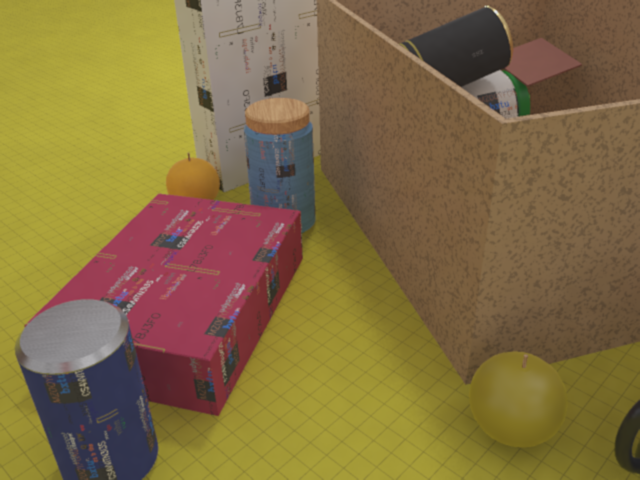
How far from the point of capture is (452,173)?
461 millimetres

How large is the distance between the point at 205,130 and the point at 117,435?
0.437 metres

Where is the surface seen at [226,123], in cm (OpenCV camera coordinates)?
(-10.9, -13.5, 74.1)

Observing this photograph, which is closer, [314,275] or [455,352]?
[455,352]

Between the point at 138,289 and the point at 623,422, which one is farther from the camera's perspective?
the point at 138,289

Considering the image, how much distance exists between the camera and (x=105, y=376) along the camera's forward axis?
0.374 m

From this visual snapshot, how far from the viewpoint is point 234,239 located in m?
0.583

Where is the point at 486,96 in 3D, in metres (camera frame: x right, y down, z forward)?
(0.182, -0.157, 0.697)

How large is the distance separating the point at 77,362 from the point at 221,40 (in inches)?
17.25

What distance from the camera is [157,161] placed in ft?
2.818

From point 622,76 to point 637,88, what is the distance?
2.6 cm

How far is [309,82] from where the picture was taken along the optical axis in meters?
0.798

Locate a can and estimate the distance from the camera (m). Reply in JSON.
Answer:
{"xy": [89, 391], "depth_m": 0.372}

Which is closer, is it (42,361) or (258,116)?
(42,361)

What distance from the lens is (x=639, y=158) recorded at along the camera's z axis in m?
0.432

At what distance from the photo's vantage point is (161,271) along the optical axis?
21.38 inches

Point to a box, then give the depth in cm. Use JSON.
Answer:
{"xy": [194, 291], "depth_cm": 51.8}

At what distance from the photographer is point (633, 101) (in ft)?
1.344

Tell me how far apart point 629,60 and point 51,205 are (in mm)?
671
